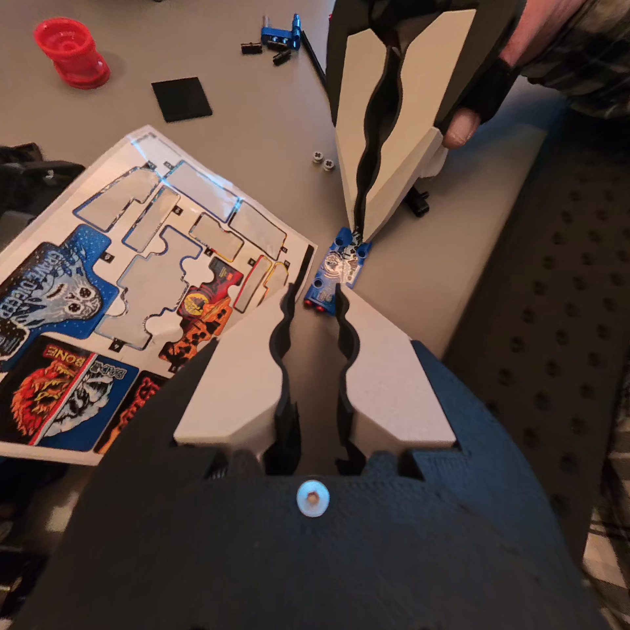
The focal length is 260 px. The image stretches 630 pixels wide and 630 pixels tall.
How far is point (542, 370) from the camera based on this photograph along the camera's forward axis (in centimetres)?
15.1

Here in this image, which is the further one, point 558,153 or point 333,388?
point 558,153

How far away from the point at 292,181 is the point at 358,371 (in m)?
0.153

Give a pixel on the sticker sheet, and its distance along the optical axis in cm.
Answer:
[143,272], 11.0 cm

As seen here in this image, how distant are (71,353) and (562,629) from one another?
0.443ft

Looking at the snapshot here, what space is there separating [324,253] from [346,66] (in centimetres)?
9.9

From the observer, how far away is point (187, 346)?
0.394ft

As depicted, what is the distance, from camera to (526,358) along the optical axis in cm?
15.2

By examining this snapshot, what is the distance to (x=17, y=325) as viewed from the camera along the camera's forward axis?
0.084 m

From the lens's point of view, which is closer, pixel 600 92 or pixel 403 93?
pixel 403 93

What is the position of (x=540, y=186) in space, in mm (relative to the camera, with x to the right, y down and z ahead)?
(168, -96, 197)

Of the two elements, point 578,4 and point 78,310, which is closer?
point 78,310

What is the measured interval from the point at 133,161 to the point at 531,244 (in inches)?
9.08

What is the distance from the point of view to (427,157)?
13.5 centimetres

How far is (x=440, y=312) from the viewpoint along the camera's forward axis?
174 millimetres

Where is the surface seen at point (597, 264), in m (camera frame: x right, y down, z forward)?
(0.190, -0.034, 0.177)

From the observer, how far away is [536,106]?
24.2cm

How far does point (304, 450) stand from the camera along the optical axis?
0.462 ft
